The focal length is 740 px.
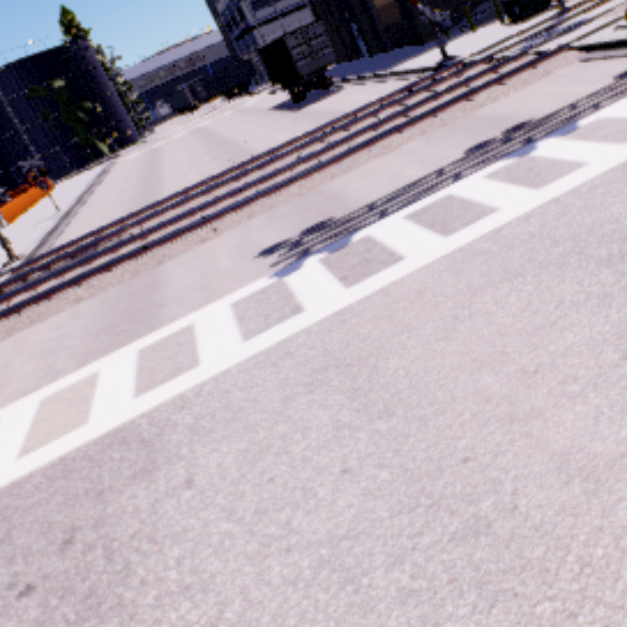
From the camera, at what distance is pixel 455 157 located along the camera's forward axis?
12.9 metres

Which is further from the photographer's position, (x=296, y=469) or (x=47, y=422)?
(x=47, y=422)

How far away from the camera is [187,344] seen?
9.97m

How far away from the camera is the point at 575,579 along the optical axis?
3682 millimetres

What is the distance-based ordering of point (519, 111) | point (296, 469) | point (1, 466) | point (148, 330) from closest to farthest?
point (296, 469) → point (1, 466) → point (148, 330) → point (519, 111)

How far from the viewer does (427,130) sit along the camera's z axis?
1627 centimetres

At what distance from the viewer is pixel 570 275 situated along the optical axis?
21.9 feet

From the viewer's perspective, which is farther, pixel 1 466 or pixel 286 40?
pixel 286 40

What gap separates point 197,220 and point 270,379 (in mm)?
9558

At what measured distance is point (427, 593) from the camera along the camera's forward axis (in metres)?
4.09

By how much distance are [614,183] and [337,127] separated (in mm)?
13658

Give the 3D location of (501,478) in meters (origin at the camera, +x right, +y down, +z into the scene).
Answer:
(1.20, 1.02, 4.63)

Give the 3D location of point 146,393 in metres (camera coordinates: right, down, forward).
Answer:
(-1.89, 0.88, 9.01)

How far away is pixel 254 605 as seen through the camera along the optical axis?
4.72 m

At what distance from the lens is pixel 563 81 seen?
48.7ft

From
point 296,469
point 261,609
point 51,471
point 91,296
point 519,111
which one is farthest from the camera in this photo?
point 91,296

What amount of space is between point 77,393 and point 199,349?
1851 mm

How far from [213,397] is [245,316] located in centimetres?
216

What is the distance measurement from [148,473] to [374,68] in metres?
34.1

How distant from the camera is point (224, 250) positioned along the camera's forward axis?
46.8 feet

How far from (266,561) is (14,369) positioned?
9072 mm

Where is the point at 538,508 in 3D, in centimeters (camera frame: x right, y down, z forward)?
(131, 111, 424)

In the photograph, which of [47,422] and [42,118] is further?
[42,118]
